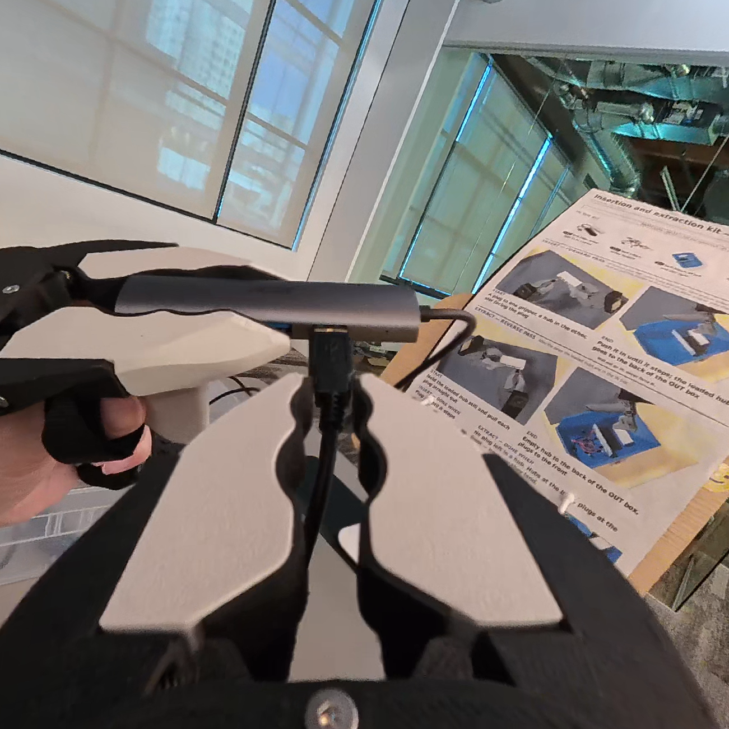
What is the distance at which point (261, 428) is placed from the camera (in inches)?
4.00

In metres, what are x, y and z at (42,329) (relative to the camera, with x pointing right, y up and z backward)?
(-0.110, 0.011, -0.148)

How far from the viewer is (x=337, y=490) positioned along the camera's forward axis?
672 mm

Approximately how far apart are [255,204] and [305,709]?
3519mm

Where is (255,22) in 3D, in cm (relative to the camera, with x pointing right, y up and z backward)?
(-66.0, 198.0, -280.3)

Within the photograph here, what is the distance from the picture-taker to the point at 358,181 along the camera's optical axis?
3.535 metres

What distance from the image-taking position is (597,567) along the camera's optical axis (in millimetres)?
71

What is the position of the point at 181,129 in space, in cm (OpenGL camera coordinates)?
(-110.1, 137.3, -274.4)

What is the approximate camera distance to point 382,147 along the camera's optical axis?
11.178 ft

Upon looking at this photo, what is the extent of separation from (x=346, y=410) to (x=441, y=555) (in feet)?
0.242

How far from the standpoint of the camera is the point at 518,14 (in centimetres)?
297.3

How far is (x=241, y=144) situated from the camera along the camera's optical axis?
3036 mm

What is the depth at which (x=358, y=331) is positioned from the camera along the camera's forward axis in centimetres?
16.3

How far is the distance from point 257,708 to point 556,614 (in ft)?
0.141

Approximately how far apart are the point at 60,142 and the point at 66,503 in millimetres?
2731

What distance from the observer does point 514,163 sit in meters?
5.234
